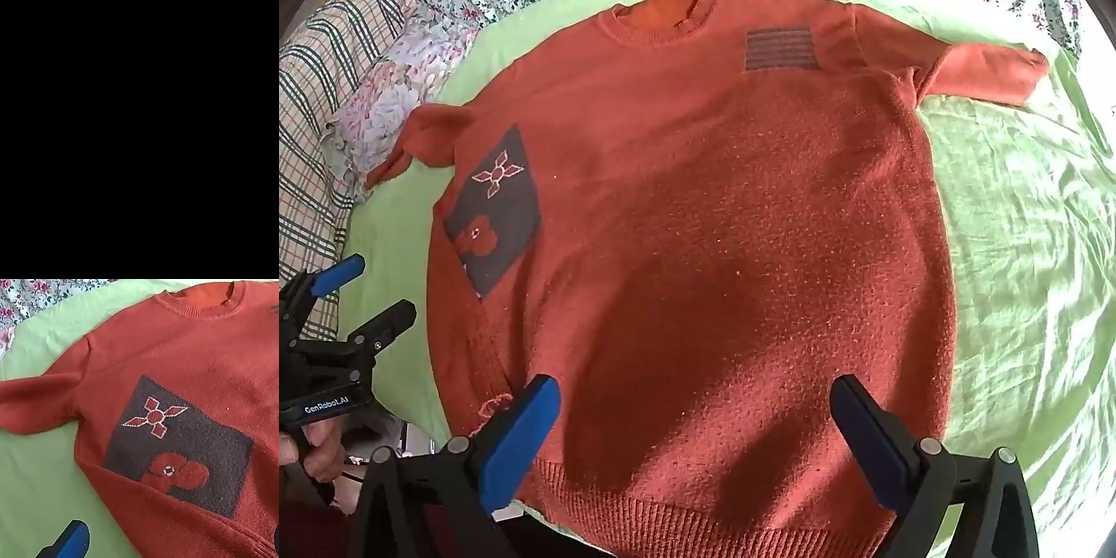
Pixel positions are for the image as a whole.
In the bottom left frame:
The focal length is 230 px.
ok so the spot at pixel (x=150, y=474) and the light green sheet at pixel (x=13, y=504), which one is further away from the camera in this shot The light green sheet at pixel (x=13, y=504)
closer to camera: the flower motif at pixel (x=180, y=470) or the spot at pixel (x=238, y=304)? The flower motif at pixel (x=180, y=470)
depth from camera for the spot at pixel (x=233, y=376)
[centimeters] 27.0 centimeters
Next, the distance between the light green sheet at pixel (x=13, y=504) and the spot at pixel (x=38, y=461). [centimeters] 6.8 centimeters
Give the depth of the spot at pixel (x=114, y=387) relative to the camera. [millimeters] 302 millimeters
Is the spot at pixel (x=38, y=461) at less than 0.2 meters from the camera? No
